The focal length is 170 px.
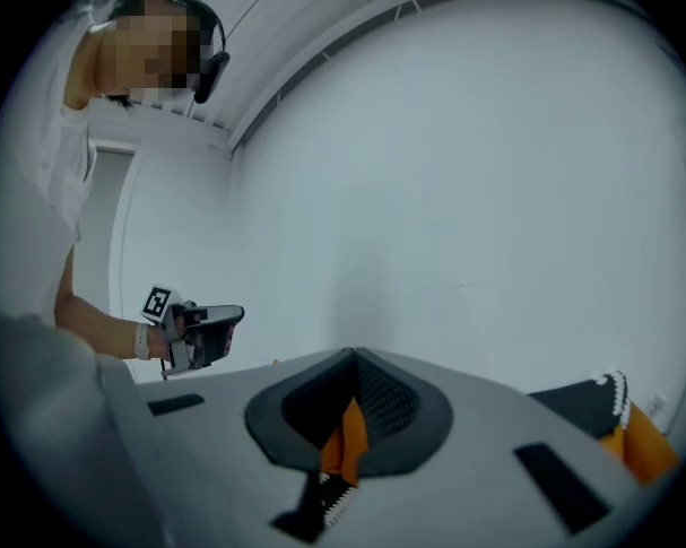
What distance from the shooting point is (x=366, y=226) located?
0.61m

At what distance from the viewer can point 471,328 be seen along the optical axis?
40.2 centimetres

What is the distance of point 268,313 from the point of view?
1051mm

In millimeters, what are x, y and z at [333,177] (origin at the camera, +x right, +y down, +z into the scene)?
(-44, -425, 695)

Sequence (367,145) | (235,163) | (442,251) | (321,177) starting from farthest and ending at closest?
(235,163), (321,177), (367,145), (442,251)

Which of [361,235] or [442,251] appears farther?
[361,235]

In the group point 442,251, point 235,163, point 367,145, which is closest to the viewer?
point 442,251

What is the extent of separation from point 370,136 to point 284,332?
1078 millimetres

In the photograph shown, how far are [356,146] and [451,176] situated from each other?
41.8cm

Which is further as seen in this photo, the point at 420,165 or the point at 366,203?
the point at 366,203

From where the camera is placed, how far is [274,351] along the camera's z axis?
1.04m

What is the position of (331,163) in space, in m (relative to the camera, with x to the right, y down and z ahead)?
(-0.058, -0.508, 0.700)

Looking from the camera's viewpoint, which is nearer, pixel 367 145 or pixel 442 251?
pixel 442 251

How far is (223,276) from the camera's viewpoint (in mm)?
1354

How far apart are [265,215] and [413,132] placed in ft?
3.21

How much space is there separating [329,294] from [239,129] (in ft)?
5.92

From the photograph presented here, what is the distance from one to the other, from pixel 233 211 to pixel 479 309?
1.84 metres

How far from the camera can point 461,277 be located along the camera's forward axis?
1.379 ft

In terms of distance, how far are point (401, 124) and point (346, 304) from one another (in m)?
0.73

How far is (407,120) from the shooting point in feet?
1.54

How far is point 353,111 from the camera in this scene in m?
0.61

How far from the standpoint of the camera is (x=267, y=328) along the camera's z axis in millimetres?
1075

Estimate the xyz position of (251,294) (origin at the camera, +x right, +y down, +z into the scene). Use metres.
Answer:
(-0.681, 0.153, 1.197)
